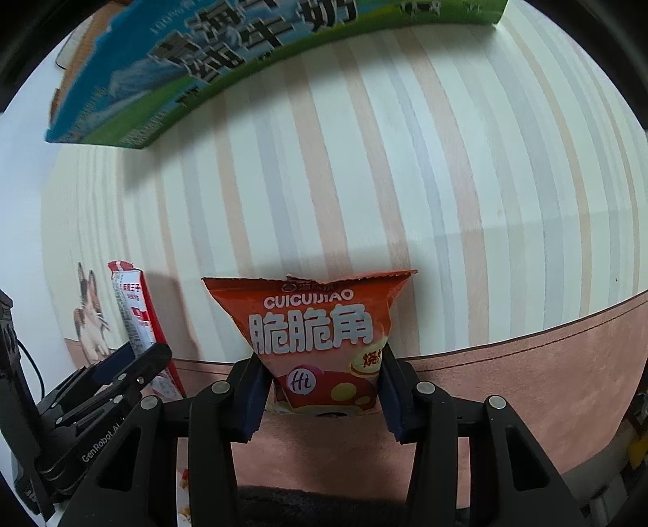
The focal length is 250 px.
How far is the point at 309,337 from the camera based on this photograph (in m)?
0.091

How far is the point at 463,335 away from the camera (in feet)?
0.347

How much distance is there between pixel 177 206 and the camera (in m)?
0.136

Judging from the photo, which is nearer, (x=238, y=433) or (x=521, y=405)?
(x=238, y=433)

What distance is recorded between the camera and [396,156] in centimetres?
9.8

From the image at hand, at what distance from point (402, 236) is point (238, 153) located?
9.4 centimetres

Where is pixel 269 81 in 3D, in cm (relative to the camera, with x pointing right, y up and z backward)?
(-3.1, 10.7, -10.6)

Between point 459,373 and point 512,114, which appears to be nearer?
point 512,114

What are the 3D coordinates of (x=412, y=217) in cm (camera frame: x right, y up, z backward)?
(3.7, 2.4, -10.1)

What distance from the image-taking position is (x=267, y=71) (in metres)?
0.106

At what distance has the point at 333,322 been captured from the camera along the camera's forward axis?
9.1 cm

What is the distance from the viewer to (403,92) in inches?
3.53

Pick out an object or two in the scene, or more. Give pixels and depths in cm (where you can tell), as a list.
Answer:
- milk carton [182, 73]
- orange chip bag [312, 337]: 9.1 cm

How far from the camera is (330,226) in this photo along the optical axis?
0.368 feet

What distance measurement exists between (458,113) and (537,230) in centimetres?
6.5

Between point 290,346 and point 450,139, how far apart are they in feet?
0.360

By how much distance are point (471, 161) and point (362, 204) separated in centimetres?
5.4
